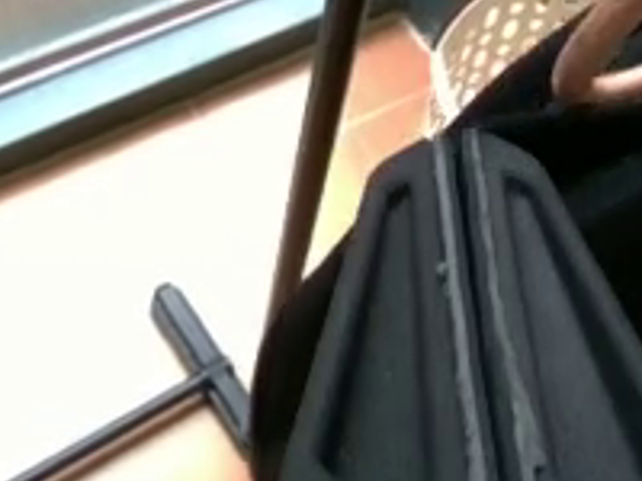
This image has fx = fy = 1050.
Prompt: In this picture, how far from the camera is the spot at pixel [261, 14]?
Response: 1.39 metres

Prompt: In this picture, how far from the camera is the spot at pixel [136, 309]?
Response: 1.23 metres

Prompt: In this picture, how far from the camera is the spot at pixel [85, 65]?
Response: 1.32 metres

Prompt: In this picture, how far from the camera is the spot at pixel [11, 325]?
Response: 1.20 metres

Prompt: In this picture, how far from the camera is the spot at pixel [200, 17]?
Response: 1.38 metres

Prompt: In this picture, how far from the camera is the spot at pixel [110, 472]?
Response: 1.13 metres

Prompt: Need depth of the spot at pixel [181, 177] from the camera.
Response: 1.33 metres

